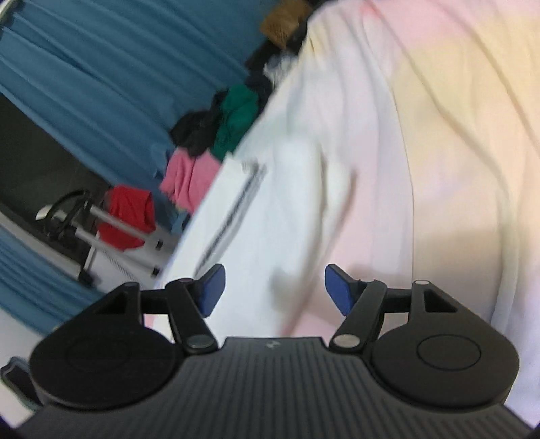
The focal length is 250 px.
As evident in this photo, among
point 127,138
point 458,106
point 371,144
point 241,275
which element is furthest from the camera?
point 127,138

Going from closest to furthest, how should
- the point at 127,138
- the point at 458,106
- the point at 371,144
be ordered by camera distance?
the point at 458,106 < the point at 371,144 < the point at 127,138

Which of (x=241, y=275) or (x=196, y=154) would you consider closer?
(x=241, y=275)

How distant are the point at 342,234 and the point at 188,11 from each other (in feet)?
5.421

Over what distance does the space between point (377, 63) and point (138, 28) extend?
1510 millimetres

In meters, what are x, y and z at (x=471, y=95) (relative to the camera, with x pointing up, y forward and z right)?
(0.106, 0.161, 0.182)

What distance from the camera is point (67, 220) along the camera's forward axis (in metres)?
0.771

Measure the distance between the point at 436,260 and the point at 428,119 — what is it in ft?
0.440

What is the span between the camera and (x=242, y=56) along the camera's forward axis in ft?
4.491

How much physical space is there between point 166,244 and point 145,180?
412mm

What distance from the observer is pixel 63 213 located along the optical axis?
2.596ft

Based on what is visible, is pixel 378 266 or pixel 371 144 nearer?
pixel 378 266

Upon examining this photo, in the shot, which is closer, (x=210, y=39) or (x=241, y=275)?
(x=241, y=275)

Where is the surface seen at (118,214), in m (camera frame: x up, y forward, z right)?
(-0.020, 1.056, -0.756)

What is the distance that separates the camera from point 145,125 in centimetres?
126.5

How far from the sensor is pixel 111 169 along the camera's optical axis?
1217 mm

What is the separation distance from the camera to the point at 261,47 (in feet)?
4.471

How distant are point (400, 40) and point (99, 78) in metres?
1.525

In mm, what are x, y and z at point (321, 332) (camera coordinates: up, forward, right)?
(-94, 177, 36)

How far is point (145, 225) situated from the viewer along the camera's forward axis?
1.140 metres

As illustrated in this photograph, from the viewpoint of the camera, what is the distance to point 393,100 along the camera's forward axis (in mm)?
235

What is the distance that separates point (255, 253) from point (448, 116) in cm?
24.6

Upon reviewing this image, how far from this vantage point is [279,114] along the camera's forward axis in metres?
0.418
